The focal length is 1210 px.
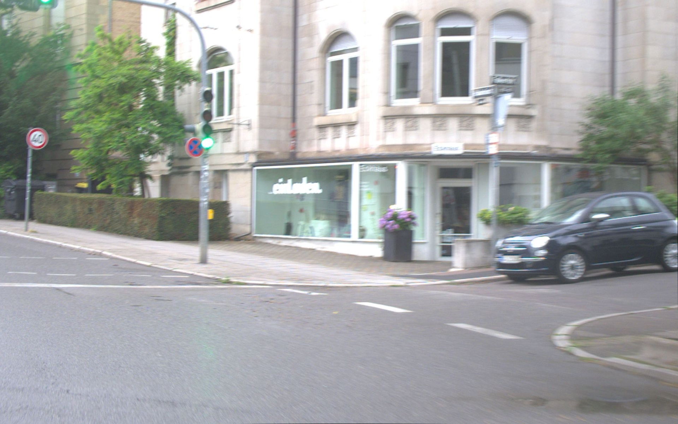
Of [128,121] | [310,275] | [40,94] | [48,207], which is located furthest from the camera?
[40,94]

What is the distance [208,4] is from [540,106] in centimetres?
1215

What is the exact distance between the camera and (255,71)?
3333cm

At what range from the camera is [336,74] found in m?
32.2

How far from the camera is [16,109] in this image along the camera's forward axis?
45.3m

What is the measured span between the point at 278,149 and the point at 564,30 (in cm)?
847

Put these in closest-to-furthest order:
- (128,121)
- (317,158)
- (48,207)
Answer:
(317,158)
(128,121)
(48,207)

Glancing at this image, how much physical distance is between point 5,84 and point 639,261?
3073 centimetres

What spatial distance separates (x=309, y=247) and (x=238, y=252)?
186cm

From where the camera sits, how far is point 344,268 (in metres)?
25.5

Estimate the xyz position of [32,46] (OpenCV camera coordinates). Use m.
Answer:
(-11.47, -6.04, 45.57)

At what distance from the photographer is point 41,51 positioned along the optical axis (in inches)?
1921

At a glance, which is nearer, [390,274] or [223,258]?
[390,274]

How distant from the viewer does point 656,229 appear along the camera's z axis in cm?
2061

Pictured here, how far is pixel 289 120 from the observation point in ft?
108

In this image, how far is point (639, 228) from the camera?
67.8 feet

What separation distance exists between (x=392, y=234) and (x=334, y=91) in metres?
6.55

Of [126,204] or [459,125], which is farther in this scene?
[126,204]

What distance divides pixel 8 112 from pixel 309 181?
639 inches

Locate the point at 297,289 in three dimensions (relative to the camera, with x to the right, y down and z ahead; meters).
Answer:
(-0.68, 1.40, 20.89)

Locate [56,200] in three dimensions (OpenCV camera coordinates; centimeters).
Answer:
(-906, -22, 3912)

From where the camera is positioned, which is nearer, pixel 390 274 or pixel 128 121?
pixel 390 274

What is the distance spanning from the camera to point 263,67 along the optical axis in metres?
33.0
